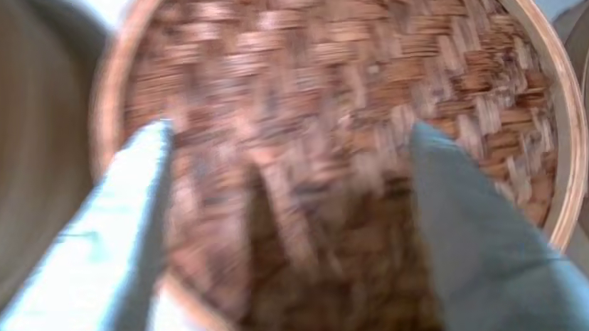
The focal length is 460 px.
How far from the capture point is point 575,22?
11.33 inches

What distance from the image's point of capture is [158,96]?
25.1cm

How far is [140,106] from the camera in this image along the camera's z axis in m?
0.250

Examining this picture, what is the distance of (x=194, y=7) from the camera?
25.4 cm

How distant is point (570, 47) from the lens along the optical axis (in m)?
0.277

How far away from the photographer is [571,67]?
269 mm

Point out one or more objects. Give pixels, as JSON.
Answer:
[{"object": "lid", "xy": [336, 21]}]

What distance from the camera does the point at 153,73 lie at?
0.826 feet
